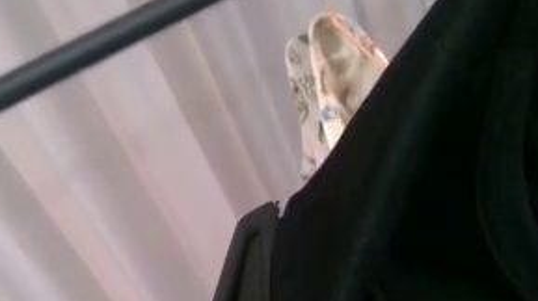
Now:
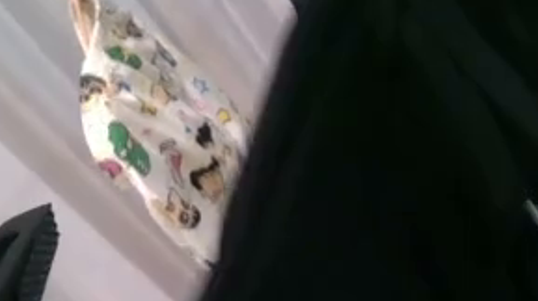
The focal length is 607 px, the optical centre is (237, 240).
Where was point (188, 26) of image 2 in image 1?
[379, 10]
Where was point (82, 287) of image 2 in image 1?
[186, 227]
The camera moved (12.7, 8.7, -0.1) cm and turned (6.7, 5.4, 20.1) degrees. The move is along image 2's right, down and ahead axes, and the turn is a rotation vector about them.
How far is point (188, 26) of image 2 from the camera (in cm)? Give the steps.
Match in image 1: (379, 10)
Lens distortion: small
Corrected for the turn = (379, 10) rotated by (-6.7, -5.4, -20.1) degrees = (246, 66)
Parallax in x = 246 - 188 = 58 px
Pixels from centre = 246 - 237 = 9 px
Depth = (focal length * move right - pixels from centre * move ahead) / parallax = (607 * 12.7 - 9 * (-0.1)) / 58 = (7708.9 - (-0.9)) / 58 = 7709.8 / 58 = 132.9 cm
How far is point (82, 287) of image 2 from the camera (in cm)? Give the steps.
Match in image 1: (186, 227)
Lens distortion: small
Corrected for the turn = (186, 227) rotated by (-6.7, -5.4, -20.1) degrees = (139, 326)
Parallax in x = 139 - 82 = 57 px
Pixels from centre = 139 - 237 = -98 px
Depth = (focal length * move right - pixels from centre * move ahead) / parallax = (607 * 12.7 - (-98) * (-0.1)) / 57 = (7708.9 - 9.8) / 57 = 7699.1 / 57 = 135.1 cm
